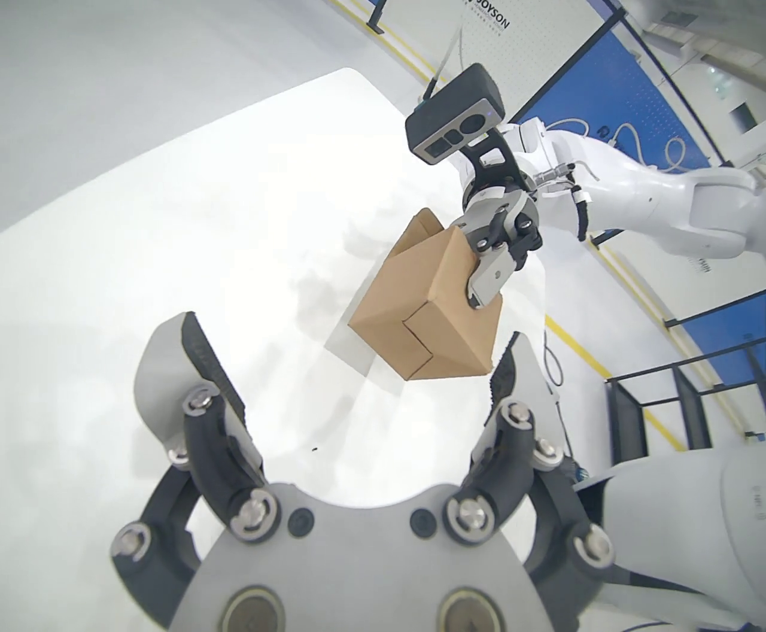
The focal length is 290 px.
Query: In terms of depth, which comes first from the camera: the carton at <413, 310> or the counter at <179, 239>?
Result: The carton is nearer the lens.
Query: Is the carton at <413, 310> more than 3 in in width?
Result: yes
